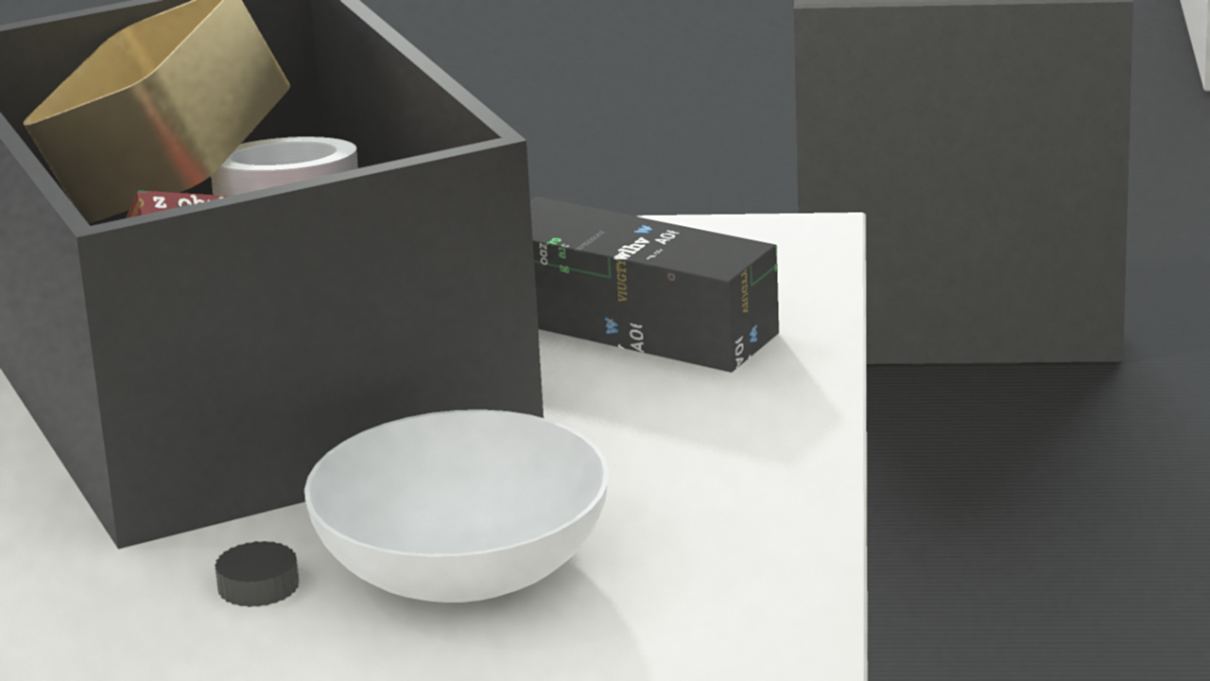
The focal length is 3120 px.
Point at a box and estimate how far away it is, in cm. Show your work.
Location: (653, 285)
Edges: (638, 351), (664, 222)
Size in the image = √((664 − 638)² + (351 − 222)²) = 132 px
True size ≈ 9.7 cm
Depth = focal length × true size / size in the image = 3120 × 9.7 / 132 = 229.3 cm
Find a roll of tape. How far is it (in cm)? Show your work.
Location: (282, 164)
Edges: (212, 175), (353, 144)
Size in the image = √((353 − 212)² + (175 − 144)²) = 144 px
True size ≈ 10.4 cm
Depth = focal length × true size / size in the image = 3120 × 10.4 / 144 = 225.3 cm
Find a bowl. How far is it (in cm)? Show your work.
Location: (458, 502)
Edges: (308, 511), (605, 501)
Size in the image = √((605 − 308)² + (511 − 501)²) = 297 px
True size ≈ 18.8 cm
Depth = focal length × true size / size in the image = 3120 × 18.8 / 297 = 197.5 cm
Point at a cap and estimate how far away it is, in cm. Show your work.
Location: (256, 573)
Edges: (217, 578), (297, 569)
Size in the image = √((297 − 217)² + (578 − 569)²) = 81 px
True size ≈ 4.9 cm
Depth = focal length × true size / size in the image = 3120 × 4.9 / 81 = 188.7 cm
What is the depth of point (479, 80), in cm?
496.6
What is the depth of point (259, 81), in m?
2.22
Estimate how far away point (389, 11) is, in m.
5.28
